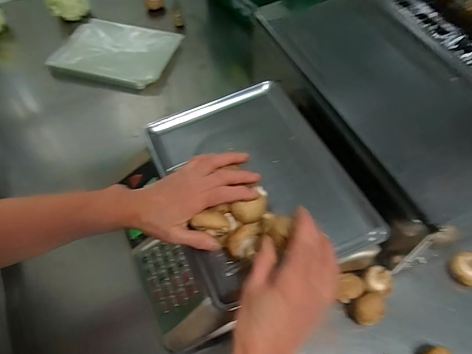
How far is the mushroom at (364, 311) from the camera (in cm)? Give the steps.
Opposite edges: (346, 308), (386, 308)
True size ~ 5.6 cm
Size in pixels = 386 - 346 = 40 px
Focal length ~ 340 px
Depth = focal length * true size / size in pixels = 340 * 5.6 / 40 = 47.6 cm
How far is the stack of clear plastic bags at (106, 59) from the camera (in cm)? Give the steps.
Opposite edges: (56, 49), (166, 68)
True size ~ 29.1 cm
Size in pixels = sqrt((166 - 56)**2 + (68 - 49)**2) = 112 px
Depth = focal length * true size / size in pixels = 340 * 29.1 / 112 = 88.3 cm
